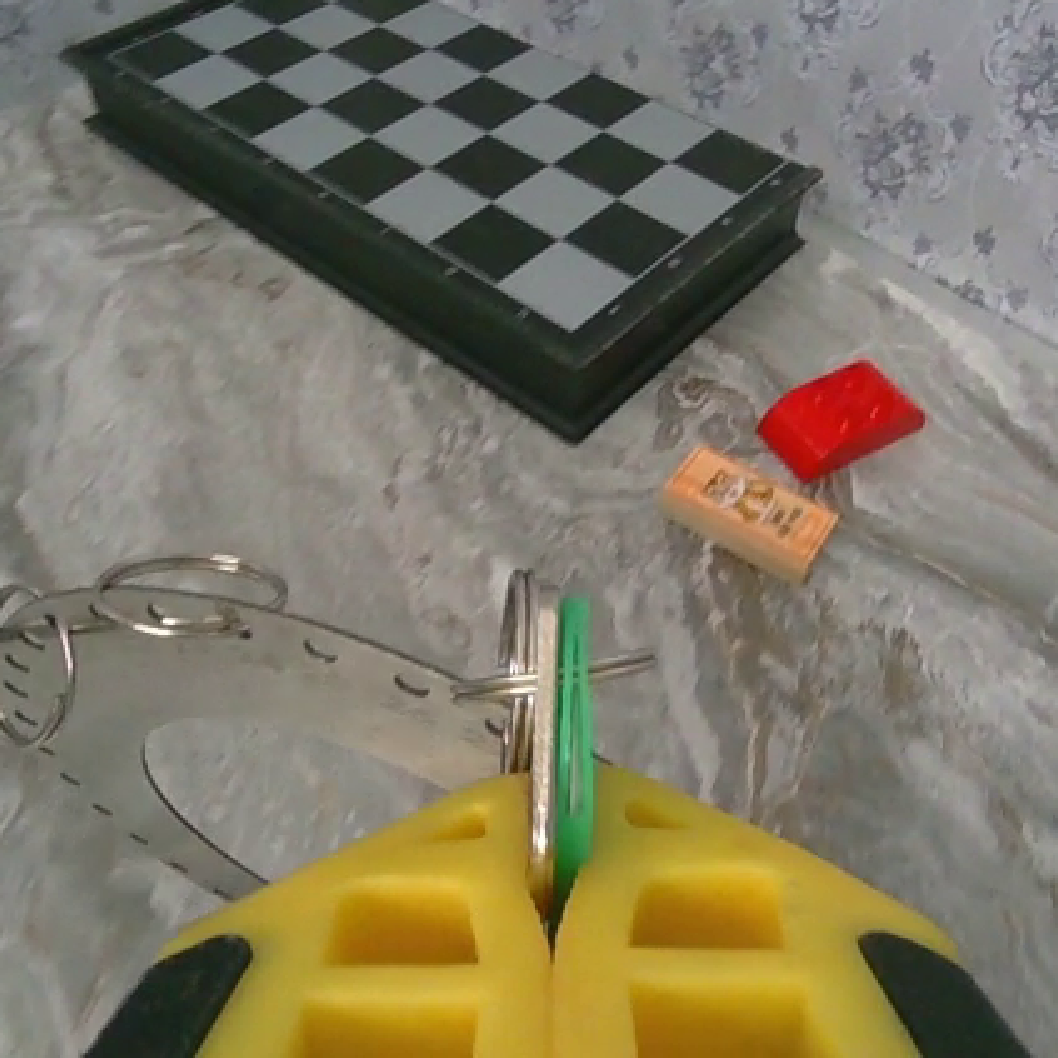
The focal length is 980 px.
**Question:** Which one could be packed into the other's tight-fitting case, the chessboard at [534, 218] or the small red block at [846, 413]?
**Answer:** the small red block

**Question:** If a robot planned a grasp for the chessboard at [534, 218] assuming it was the size of the small red block at [846, 413], would it overestimate or underestimate the object's width?
**Answer:** underestimate

